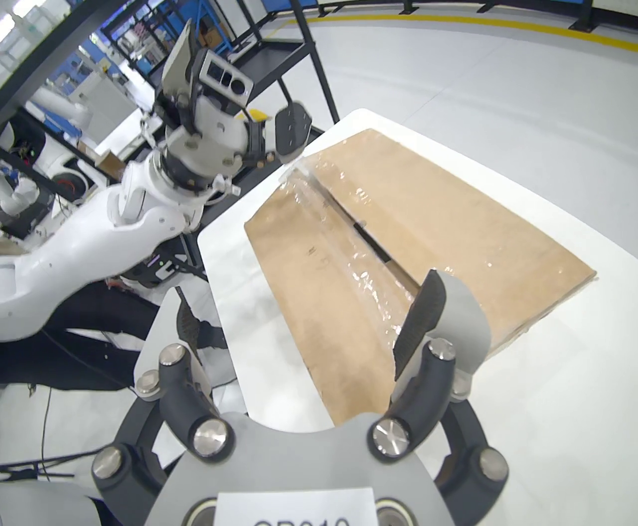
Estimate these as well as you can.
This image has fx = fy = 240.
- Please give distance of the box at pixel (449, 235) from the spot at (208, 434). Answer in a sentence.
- Between the box at pixel (449, 235) and the spot at (208, 434), the distance is 234 millimeters.
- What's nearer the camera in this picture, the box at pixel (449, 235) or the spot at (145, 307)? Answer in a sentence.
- Looking at the box at pixel (449, 235) and the spot at (145, 307), the camera sits closer to the box at pixel (449, 235).
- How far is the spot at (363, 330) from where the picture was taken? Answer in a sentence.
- The spot at (363, 330) is at a depth of 219 millimeters.
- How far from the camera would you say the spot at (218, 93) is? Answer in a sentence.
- The distance from the camera to the spot at (218, 93) is 273 millimeters.
